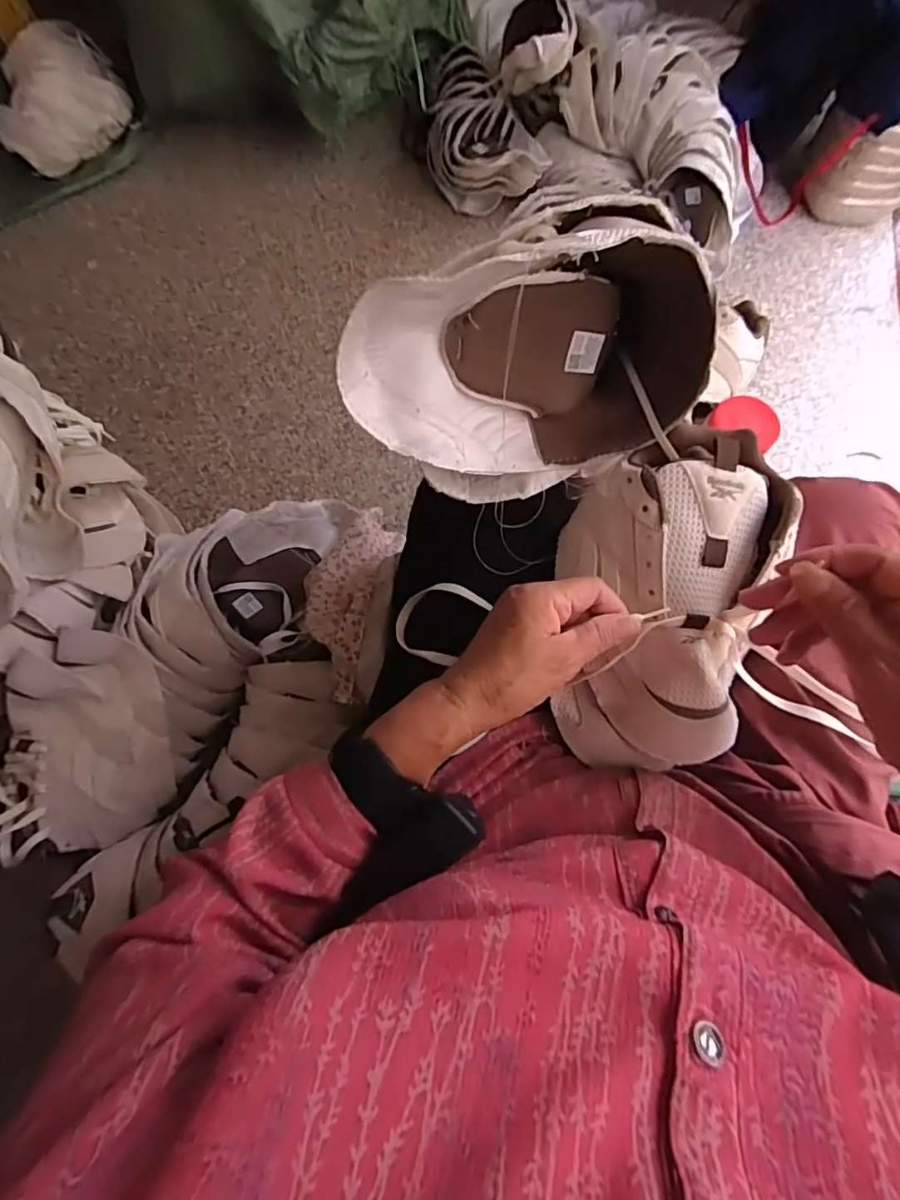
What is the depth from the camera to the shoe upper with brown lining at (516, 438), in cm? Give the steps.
Edge pixels: (374, 439), (702, 250)
Real size across the line of sight ≈ 24.9 cm
Size in pixels = sqrt((702 - 374)^2 + (439 - 250)^2) = 379 px
Focal length ≈ 550 px
Distance = focal length * real size / size in pixels = 550 * 24.9 / 379 = 36.1 cm
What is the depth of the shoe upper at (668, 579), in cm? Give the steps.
Edge pixels: (708, 428), (603, 765)
Real size across the line of sight ≈ 24.1 cm
Size in pixels = sqrt((708 - 603)^2 + (765 - 428)^2) = 353 px
Distance = focal length * real size / size in pixels = 550 * 24.1 / 353 = 37.5 cm
